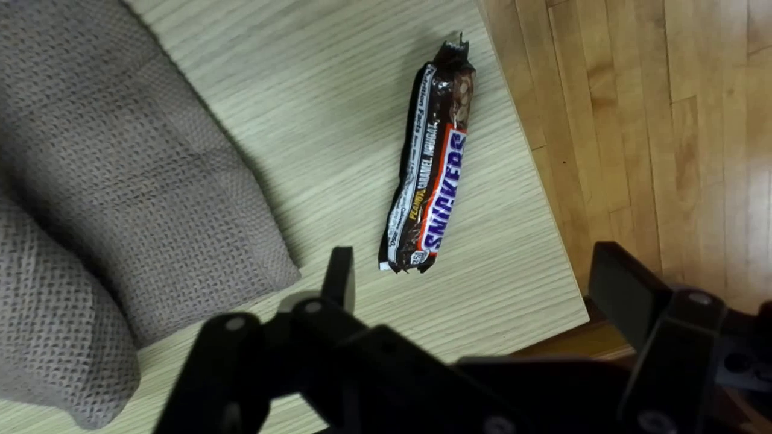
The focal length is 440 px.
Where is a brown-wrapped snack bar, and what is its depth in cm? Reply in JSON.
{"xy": [443, 85], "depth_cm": 21.4}
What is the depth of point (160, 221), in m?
0.256
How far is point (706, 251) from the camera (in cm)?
112.7
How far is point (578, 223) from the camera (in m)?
1.083
